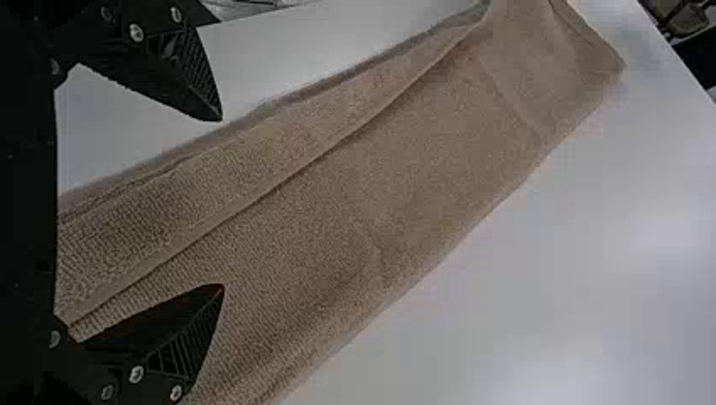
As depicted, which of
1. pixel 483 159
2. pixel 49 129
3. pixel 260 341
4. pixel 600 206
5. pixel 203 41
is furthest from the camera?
pixel 600 206

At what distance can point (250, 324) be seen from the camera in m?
0.19

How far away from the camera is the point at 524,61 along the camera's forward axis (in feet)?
1.21

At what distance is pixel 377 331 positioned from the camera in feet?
0.74

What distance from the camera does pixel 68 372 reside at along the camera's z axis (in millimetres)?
94

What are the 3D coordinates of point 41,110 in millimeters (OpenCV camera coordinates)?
(-82, -23, 93)

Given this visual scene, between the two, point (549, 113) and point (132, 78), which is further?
point (549, 113)

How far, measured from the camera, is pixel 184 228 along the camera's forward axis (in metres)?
0.20

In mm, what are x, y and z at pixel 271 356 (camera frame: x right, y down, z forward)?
(-48, 81, 190)

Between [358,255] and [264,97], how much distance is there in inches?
4.93

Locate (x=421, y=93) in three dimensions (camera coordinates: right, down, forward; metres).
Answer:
(0.047, -0.088, 0.300)

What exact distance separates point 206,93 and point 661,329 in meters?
0.41

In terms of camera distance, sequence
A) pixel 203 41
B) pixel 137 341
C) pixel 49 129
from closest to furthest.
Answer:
pixel 49 129 → pixel 137 341 → pixel 203 41

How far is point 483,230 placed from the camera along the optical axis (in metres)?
0.29

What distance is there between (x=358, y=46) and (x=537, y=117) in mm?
181

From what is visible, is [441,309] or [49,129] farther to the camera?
[441,309]

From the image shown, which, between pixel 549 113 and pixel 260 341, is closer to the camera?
pixel 260 341

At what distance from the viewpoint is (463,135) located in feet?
0.99

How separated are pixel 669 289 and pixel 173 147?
0.45 m

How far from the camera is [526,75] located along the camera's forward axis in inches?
14.28

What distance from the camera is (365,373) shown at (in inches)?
8.51

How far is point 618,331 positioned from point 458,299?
16.1 cm

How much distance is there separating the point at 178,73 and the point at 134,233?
0.09 metres
